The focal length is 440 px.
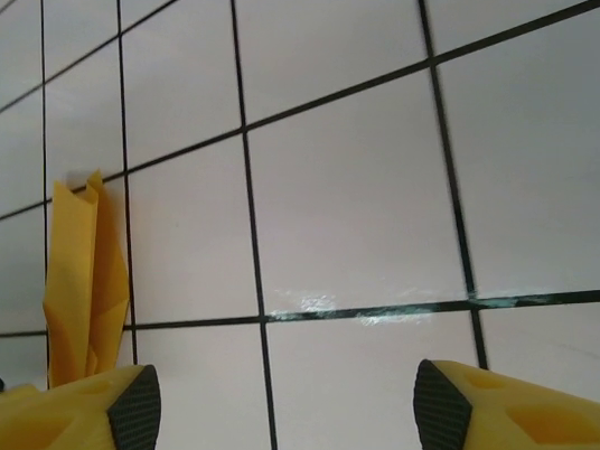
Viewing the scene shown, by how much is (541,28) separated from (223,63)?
6.15 inches

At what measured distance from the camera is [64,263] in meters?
0.298

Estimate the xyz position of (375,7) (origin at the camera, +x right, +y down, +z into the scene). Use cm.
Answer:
(3.4, -9.9, 20.1)

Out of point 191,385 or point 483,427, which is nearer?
point 483,427

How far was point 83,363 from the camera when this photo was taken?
0.277 m

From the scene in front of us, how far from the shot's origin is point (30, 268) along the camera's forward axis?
339mm

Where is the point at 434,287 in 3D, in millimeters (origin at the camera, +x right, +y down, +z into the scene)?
(54, 25, 179)

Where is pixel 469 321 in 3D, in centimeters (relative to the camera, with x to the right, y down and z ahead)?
(6.5, 3.7, 17.2)

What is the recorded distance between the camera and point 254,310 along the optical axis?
0.224 metres

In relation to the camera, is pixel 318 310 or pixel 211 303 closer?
pixel 318 310

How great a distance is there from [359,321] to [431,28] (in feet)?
0.421

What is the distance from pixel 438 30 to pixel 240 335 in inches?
6.65

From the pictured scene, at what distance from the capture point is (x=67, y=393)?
7.4cm

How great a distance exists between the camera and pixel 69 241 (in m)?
0.293

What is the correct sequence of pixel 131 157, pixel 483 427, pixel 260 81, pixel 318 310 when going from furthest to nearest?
pixel 131 157, pixel 260 81, pixel 318 310, pixel 483 427

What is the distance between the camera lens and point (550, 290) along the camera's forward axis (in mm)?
159

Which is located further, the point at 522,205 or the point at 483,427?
the point at 522,205

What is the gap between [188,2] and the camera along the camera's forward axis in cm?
26.6

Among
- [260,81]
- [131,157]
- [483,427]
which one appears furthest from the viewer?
[131,157]

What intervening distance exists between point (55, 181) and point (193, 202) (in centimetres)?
13.1

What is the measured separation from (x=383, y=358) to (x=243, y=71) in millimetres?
163

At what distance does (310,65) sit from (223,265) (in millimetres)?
112

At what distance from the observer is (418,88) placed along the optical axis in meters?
0.189
